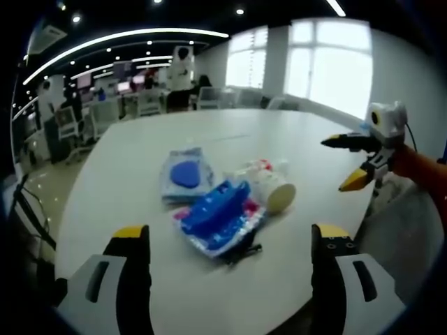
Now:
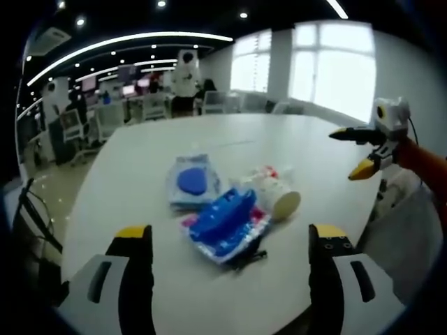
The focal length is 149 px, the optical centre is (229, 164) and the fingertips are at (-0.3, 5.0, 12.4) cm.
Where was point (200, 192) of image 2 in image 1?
[193, 185]
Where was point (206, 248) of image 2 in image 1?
[198, 241]
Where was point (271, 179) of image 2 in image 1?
[265, 172]
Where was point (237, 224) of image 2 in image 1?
[230, 217]
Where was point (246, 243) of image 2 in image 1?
[240, 237]
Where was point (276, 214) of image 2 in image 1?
[270, 207]
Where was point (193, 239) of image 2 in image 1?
[185, 232]
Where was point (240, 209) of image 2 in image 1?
[233, 201]
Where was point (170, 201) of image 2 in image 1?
[163, 194]
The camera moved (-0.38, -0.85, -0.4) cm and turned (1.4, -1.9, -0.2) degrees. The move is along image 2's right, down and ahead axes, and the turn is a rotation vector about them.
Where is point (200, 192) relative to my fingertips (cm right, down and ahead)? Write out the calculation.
Same point in image 1: (193, 185)
Lens distortion: small
Without the rotation = (193, 185) rotated by (-1.4, 1.9, 0.2) degrees = (198, 188)
Disparity in y = 188 - 192 = -4 px, too small to triangulate
Estimated depth ~ 33.7 cm
Right of the camera ~ -6.8 cm
Down from the camera ~ 6.5 cm
From the fingertips = (right, down, depth) - fingertips = (-6.8, 6.5, 33.7) - (-0.3, 5.0, 12.4) = (-6.5, 1.5, 21.3) cm
If I closed now, would that point be between the fingertips? no
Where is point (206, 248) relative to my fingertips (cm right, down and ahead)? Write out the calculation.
Same point in image 1: (198, 241)
Lens distortion: too large to triangulate
Estimated depth ~ 18.8 cm
Right of the camera ~ -3.3 cm
Down from the camera ~ 12.1 cm
From the fingertips = (right, down, depth) - fingertips = (-3.3, 12.1, 18.8) - (-0.3, 5.0, 12.4) = (-3.0, 7.1, 6.4) cm
If I closed now, would that point be between the fingertips? no
